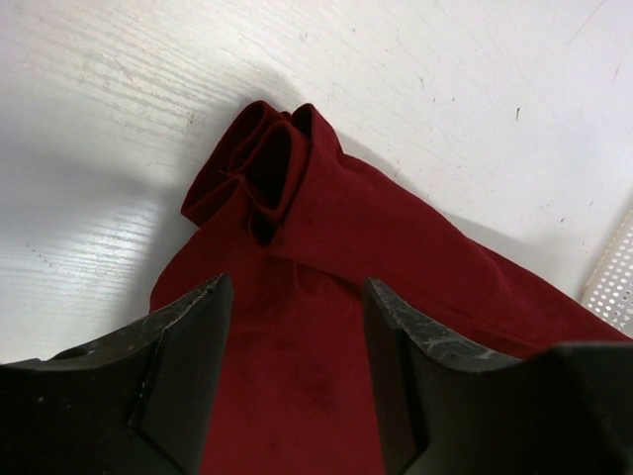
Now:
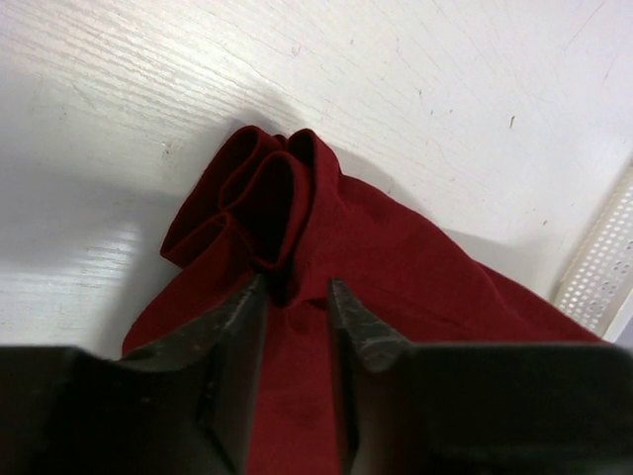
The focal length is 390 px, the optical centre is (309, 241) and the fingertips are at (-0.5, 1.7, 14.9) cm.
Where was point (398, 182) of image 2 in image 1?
[404, 166]
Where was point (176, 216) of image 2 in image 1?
[195, 180]
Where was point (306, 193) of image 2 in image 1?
[302, 157]
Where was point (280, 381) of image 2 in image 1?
[291, 341]
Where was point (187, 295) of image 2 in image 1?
[206, 247]
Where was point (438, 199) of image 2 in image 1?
[446, 185]
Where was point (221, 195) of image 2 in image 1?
[231, 161]
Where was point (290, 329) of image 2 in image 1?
[298, 287]
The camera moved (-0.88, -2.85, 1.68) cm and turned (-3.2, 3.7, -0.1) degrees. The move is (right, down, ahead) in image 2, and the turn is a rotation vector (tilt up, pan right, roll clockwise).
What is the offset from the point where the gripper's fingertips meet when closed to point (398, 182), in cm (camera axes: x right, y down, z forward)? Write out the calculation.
Same point in image 1: (404, 166)
Lens distortion: small
Without the rotation = (404, 166) rotated by (3.2, -3.7, 0.1) degrees = (379, 144)
Shift in y = 144 - 182 = -38 px
Pixels from centre = 144 - 241 = -97 px
Depth = (focal length * move down - pixels from centre * move ahead) / shift = (390 * (-2.85) - (-97) * 1.68) / (-38) = (-1111.5 - (-162.96)) / (-38) = -948.54 / (-38) = 25.0 cm
Right of the camera = (x - centre x) * depth / focal length = (398 - 309) * 25.0 / 390 = 5.7 cm
Down from the camera = (y - centre y) * depth / focal length = (182 - 241) * 25.0 / 390 = -3.8 cm
From the fingertips = (right, down, depth) - fingertips = (5.7, -3.8, 25.0) - (-0.5, 1.7, 14.9) = (6.2, -5.5, 10.1) cm
Is that point where the fingertips would close? no
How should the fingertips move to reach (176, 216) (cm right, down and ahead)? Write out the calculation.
Same point in image 1: (195, 180)
Lens distortion: small
Without the rotation = (195, 180) rotated by (3.2, -3.7, 0.1) degrees = (166, 156)
Shift in y = 156 - 216 = -60 px
Pixels from centre = 156 - 241 = -85 px
Depth = (focal length * move down - pixels from centre * move ahead) / shift = (390 * (-2.85) - (-85) * 1.68) / (-60) = (-1111.5 - (-142.8)) / (-60) = -968.7 / (-60) = 16.1 cm
Right of the camera = (x - centre x) * depth / focal length = (176 - 309) * 16.1 / 390 = -5.5 cm
Down from the camera = (y - centre y) * depth / focal length = (216 - 241) * 16.1 / 390 = -1.0 cm
From the fingertips = (right, down, depth) - fingertips = (-5.5, -1.0, 16.1) - (-0.5, 1.7, 14.9) = (-5.0, -2.7, 1.2) cm
Is that point where the fingertips would close? no
